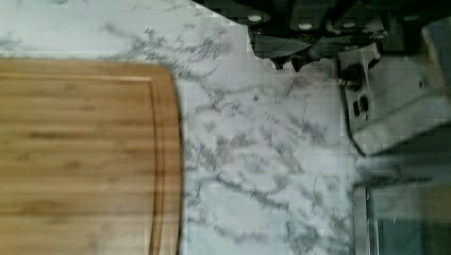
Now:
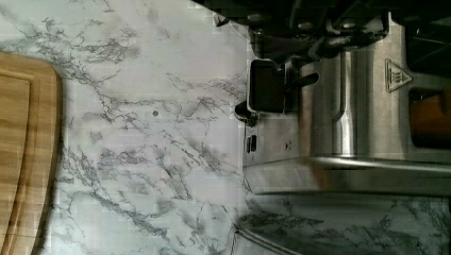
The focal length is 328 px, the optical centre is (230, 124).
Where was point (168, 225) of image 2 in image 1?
[288, 200]
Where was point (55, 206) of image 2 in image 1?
[185, 195]
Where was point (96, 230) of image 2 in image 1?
[225, 210]
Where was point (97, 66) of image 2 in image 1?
[198, 64]
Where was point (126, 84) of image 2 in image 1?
[225, 76]
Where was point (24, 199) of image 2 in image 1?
[163, 189]
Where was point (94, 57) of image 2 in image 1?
[194, 57]
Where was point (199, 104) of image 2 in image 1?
[292, 84]
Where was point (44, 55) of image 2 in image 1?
[152, 61]
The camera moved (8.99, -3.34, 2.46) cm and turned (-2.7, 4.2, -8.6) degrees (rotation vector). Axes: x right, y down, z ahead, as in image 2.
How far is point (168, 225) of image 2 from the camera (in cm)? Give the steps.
Match in image 1: (288, 200)
Lens distortion: small
Without the rotation = (288, 200) rotated by (2.7, -4.2, 8.6) degrees = (253, 189)
Parallax in x = 253 - 168 = 85 px
Pixels from centre = 253 - 230 = 23 px
Depth = (focal length · move right - pixels from centre · move ahead) / parallax = (328 · 8.99 - 23 · 2.46) / 85 = (2948.72 - 56.58) / 85 = 2892.14 / 85 = 34.0 cm
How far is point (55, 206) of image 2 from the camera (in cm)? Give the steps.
Match in image 1: (185, 195)
Lens distortion: small
Without the rotation = (185, 195) rotated by (2.7, -4.2, 8.6) degrees = (152, 171)
Parallax in x = 152 - 55 = 97 px
Pixels from centre = 152 - 230 = -78 px
Depth = (focal length · move right - pixels from centre · move ahead) / parallax = (328 · 8.99 - (-78) · 2.46) / 97 = (2948.72 - (-191.88)) / 97 = 3140.6 / 97 = 32.4 cm
